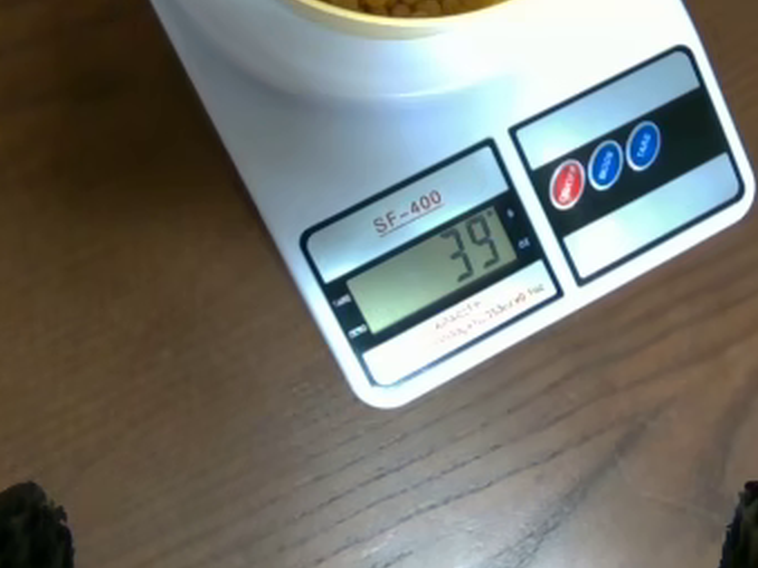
### The display width? Reply in plain English.
I'd estimate 0.018 m.

### Give the true size of the display along its longest axis. Reply in plain English.
Best guess, 0.052 m.

